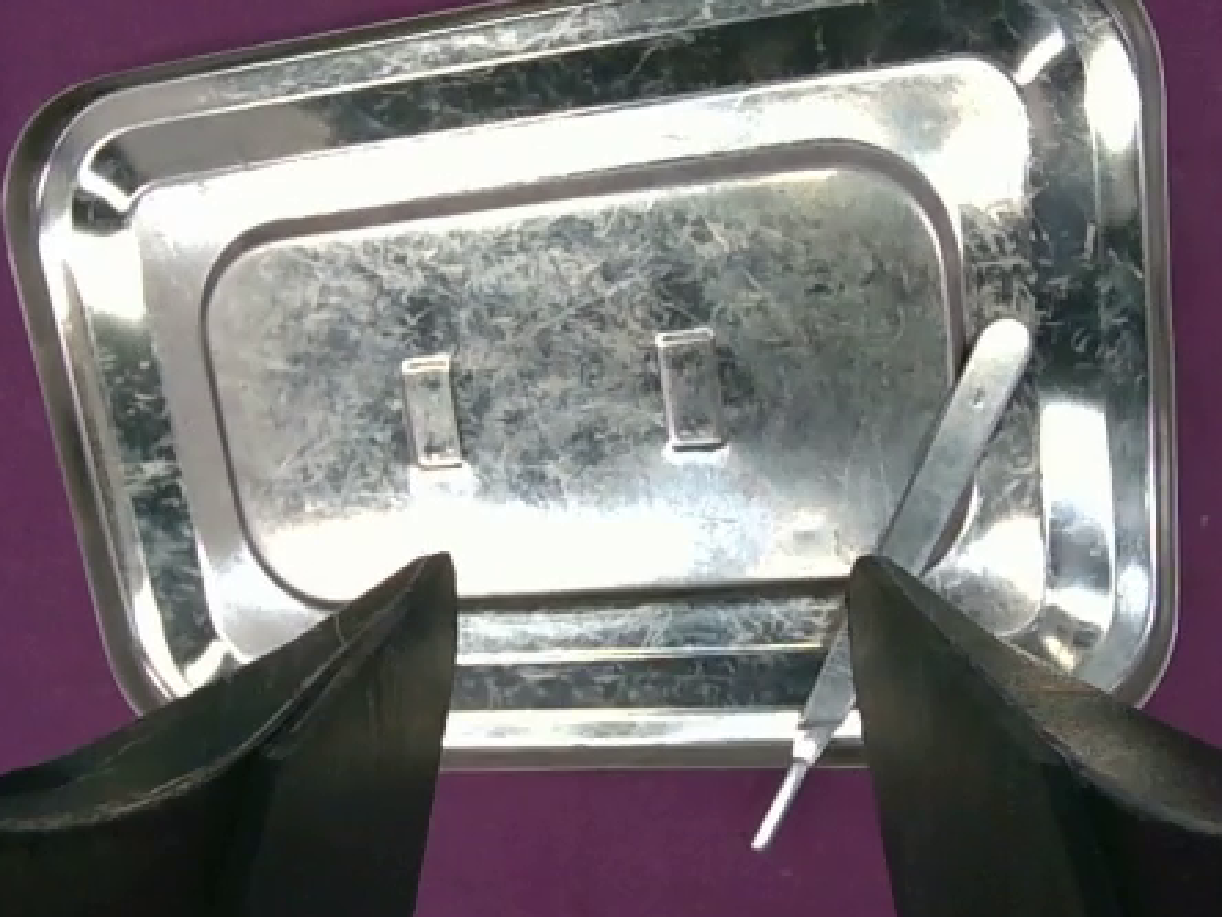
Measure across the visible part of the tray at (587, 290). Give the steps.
Physical size ≈ 25.0 cm
Edge pixels: (70, 479), (1165, 289)
Size in pixels = √((1165 − 70)² + (479 − 289)²) = 1111 px
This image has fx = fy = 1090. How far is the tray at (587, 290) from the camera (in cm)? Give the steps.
Depth = focal length × physical size / size in pixels = 1090 × 25.0 / 1111 = 24.5 cm
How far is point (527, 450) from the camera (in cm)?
24.0
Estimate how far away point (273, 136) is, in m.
0.235
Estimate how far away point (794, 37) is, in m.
0.209
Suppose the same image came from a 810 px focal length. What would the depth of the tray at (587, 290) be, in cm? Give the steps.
Depth = focal length × physical size / size in pixels = 810 × 25.0 / 1111 = 18.2 cm
